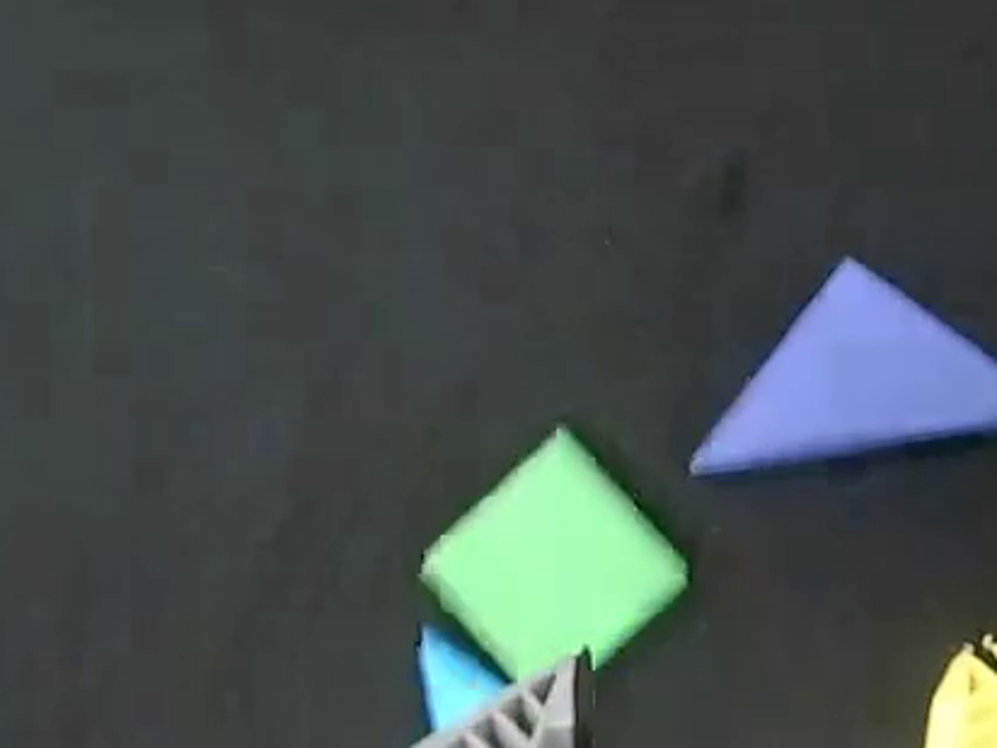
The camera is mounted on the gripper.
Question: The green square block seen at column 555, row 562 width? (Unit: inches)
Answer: 1.5 in

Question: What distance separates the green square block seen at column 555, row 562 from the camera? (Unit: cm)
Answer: 19.8 cm

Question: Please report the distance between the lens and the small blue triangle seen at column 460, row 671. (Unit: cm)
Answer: 20.1 cm

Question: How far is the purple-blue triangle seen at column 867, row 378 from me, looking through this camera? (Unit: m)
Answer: 0.200 m

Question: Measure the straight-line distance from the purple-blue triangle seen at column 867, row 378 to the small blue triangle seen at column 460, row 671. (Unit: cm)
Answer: 9.1 cm

